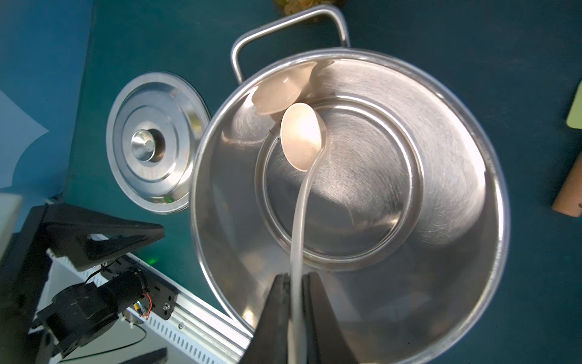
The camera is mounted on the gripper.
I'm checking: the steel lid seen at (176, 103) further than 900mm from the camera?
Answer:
no
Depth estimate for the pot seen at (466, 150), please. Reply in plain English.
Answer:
From where the picture was taken, the pot seen at (466, 150) is about 168mm away.
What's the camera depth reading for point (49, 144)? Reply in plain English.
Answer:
The range from the camera to point (49, 144) is 447mm.
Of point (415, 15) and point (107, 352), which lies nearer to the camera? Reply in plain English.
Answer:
In the depth comparison of point (415, 15) and point (107, 352), the closer one is point (415, 15).
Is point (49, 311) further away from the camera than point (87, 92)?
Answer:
no
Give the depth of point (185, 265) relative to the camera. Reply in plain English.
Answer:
Judging by eye, point (185, 265) is 421mm from the camera.
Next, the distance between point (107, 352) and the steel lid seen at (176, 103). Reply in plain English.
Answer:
The segment joining point (107, 352) and the steel lid seen at (176, 103) has a length of 576mm.
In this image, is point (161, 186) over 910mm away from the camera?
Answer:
no
